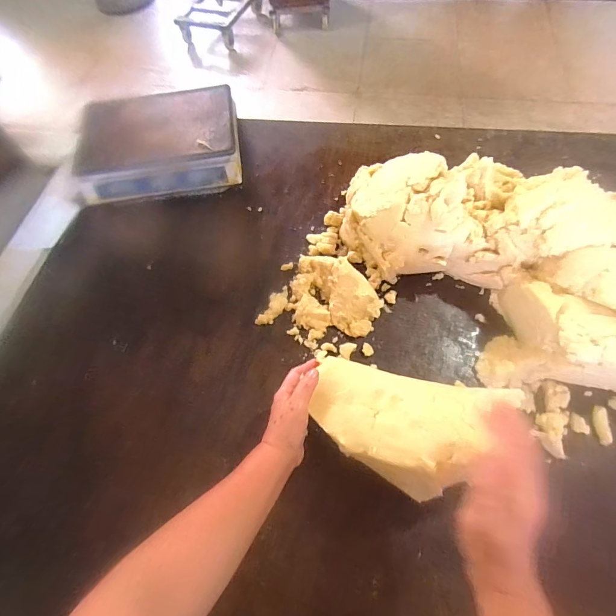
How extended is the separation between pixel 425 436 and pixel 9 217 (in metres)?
1.022

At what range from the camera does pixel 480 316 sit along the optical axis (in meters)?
0.651

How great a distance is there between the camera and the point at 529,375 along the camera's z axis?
563 mm

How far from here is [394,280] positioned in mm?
702

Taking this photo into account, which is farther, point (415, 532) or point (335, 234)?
point (335, 234)

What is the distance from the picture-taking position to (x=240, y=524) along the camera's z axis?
380 millimetres

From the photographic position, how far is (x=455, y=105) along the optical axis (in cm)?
204.3

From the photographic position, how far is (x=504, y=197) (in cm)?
64.0

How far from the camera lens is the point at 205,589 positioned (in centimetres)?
33.4

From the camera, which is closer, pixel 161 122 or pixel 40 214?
pixel 161 122

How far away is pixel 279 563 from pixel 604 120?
2585 mm

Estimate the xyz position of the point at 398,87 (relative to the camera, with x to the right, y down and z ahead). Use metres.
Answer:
(0.557, -1.358, 2.206)

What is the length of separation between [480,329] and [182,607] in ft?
1.874

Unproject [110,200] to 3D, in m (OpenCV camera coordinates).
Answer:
(-0.446, -0.243, 0.810)

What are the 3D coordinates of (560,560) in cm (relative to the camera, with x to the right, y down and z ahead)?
(37.5, 37.4, 53.3)

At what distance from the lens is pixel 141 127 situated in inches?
31.29

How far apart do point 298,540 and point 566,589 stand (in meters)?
0.393

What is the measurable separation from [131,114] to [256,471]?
82.9 centimetres

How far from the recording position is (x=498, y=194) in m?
0.638

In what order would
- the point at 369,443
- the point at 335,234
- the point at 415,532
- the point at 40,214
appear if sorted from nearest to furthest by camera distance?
the point at 369,443
the point at 415,532
the point at 335,234
the point at 40,214

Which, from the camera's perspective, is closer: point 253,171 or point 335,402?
point 335,402

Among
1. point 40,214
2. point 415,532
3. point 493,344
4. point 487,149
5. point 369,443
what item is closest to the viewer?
point 369,443

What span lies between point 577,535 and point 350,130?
908 mm
